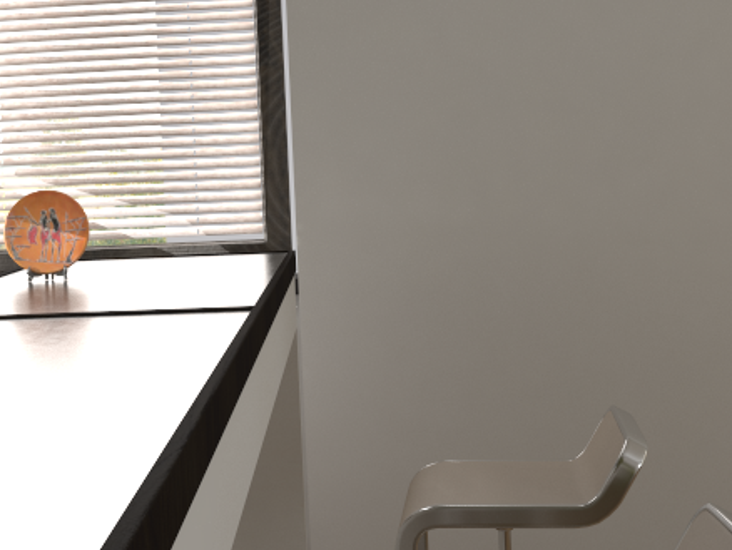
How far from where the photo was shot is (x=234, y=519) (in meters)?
1.68

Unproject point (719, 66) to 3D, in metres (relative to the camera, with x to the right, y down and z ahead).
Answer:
(0.98, -0.59, 4.28)

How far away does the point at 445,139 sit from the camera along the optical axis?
4.28m

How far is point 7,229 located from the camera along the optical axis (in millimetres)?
3085

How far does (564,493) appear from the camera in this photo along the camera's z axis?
2.74 meters

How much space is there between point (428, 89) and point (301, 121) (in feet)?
1.22

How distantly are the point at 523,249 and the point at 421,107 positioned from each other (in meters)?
0.50

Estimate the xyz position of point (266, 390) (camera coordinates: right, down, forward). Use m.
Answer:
(-0.16, 0.18, 2.38)

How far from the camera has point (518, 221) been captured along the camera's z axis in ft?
14.1

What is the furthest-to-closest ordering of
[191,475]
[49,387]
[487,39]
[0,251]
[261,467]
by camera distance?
1. [0,251]
2. [487,39]
3. [261,467]
4. [49,387]
5. [191,475]

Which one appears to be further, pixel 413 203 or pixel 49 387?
pixel 413 203

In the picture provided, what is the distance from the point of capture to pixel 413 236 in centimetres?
430

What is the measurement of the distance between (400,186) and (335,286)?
344 millimetres

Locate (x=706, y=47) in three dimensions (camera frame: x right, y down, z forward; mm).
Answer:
(944, -639, 4268)

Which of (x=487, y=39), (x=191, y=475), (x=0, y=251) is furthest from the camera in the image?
(x=0, y=251)

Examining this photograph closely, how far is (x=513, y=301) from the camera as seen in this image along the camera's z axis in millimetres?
4315

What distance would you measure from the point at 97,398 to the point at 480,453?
297 centimetres

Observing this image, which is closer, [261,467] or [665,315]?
[261,467]

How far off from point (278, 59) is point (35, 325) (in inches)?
96.5

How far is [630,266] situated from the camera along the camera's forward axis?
431cm

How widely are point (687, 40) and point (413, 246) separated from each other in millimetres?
955

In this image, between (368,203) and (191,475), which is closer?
(191,475)

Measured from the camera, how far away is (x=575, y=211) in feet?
14.1
